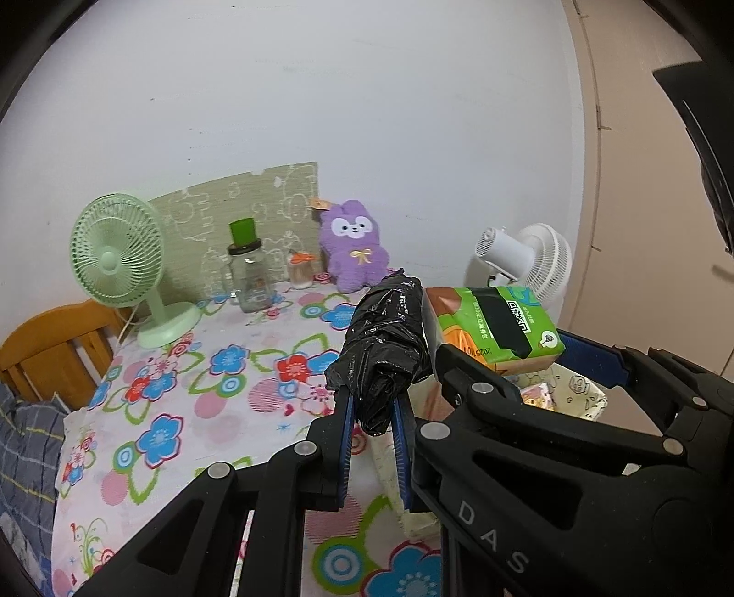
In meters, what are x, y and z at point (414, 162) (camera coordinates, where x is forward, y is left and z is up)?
(0.650, -0.116, 0.415)

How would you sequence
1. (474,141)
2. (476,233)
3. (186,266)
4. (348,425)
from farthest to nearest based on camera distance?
(476,233), (474,141), (186,266), (348,425)

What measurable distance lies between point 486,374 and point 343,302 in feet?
1.583

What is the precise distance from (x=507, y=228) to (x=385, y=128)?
1.732 ft

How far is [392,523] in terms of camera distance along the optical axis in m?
0.206

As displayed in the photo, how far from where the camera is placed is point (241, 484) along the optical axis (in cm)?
6.2

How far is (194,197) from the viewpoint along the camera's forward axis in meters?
0.514

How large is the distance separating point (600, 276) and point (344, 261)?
102.8cm

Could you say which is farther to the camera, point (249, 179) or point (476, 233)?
point (476, 233)

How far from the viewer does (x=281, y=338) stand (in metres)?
0.468

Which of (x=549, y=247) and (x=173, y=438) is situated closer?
(x=173, y=438)

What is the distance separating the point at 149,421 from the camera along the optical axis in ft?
0.982

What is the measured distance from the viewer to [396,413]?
96 mm

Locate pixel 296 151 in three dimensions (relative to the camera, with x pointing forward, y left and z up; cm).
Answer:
(54.9, 16.9, 38.8)

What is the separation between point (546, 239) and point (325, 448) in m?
0.797

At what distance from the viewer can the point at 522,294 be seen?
150 millimetres

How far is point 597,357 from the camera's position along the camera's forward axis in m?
0.105

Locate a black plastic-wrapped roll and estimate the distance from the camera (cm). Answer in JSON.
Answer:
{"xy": [384, 349], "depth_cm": 11.5}
